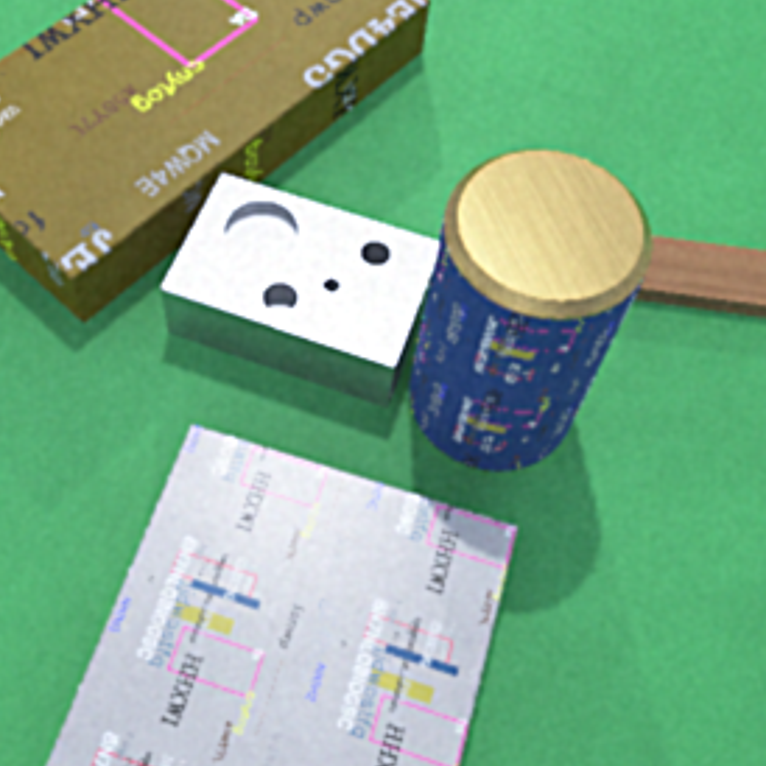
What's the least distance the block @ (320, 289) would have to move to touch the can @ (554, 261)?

0.004 m

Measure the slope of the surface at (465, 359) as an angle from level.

90°

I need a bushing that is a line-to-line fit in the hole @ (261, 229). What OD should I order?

0.031 m

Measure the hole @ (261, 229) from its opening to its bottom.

0.008 m

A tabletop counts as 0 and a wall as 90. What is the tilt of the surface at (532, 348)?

90°

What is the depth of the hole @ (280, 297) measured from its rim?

0.012 m

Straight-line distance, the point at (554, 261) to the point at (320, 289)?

0.120 m

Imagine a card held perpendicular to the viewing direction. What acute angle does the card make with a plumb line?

61°

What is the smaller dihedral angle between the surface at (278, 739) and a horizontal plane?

0°

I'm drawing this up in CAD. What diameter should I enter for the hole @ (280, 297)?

0.015 m

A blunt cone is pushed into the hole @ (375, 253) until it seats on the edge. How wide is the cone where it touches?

0.013 m

